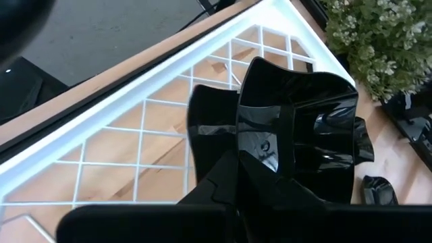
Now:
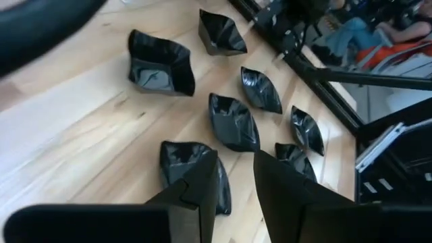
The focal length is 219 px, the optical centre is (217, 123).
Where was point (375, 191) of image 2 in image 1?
out of view
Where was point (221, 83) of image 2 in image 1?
hidden
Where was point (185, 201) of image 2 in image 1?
on the gripper
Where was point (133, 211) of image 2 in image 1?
on the gripper
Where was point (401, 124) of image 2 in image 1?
out of view
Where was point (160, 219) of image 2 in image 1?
on the gripper
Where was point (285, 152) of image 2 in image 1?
out of view
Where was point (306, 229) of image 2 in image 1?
on the gripper
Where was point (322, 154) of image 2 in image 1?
out of view
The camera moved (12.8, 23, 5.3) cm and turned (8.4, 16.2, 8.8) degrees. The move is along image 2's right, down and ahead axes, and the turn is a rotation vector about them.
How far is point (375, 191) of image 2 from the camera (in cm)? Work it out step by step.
Same point in image 1: out of view, so can't triangulate
Estimated depth ≈ 65.7 cm
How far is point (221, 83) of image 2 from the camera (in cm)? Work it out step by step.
Same point in image 1: hidden, so can't triangulate
Estimated depth ≈ 38.3 cm
